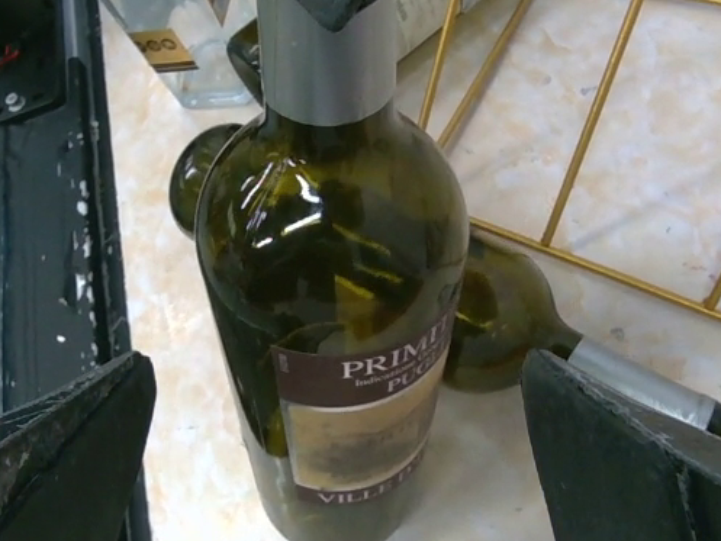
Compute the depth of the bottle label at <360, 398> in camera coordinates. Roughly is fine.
7 inches
